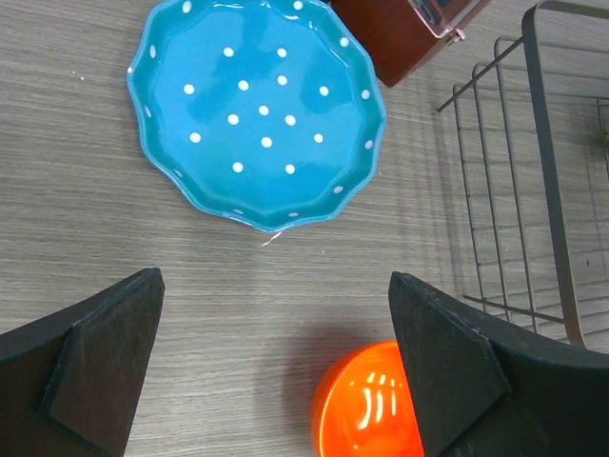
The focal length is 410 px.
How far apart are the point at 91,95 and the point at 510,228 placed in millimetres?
383

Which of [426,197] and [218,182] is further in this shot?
[426,197]

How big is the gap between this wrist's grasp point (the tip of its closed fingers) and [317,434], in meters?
0.149

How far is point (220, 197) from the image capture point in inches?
11.44

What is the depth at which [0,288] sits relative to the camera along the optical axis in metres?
0.241

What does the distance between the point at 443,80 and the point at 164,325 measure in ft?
1.102

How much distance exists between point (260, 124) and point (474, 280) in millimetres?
239

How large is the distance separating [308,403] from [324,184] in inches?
6.58

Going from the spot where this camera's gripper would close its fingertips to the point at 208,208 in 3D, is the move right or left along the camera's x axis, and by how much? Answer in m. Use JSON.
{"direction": "left", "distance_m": 0.053}

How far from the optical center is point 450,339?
98 mm

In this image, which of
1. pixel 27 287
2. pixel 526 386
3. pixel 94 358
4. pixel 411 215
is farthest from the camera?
pixel 411 215

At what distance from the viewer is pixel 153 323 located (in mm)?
137

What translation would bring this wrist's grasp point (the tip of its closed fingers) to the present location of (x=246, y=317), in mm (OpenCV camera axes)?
(-31, 46, 150)

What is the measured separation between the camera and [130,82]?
26.4 cm

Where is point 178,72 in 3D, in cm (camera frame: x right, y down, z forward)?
(-9.2, -11.3, 29.3)

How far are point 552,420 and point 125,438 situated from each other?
105 millimetres

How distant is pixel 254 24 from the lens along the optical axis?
0.322m

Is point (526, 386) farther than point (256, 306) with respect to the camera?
No

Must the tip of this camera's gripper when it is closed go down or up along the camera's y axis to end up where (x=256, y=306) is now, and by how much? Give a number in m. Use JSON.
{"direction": "down", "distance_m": 0.039}

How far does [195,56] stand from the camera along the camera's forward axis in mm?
300

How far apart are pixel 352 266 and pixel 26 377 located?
284mm

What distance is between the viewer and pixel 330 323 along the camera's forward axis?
32.3cm

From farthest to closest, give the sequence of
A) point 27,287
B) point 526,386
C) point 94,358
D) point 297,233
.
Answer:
point 297,233, point 27,287, point 94,358, point 526,386

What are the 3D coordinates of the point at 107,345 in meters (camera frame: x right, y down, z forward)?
(-0.049, 0.029, 0.100)

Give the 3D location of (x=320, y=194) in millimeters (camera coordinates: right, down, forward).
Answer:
(12, -26, 322)

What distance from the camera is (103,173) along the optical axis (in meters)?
0.273

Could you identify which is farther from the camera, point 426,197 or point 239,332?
point 426,197
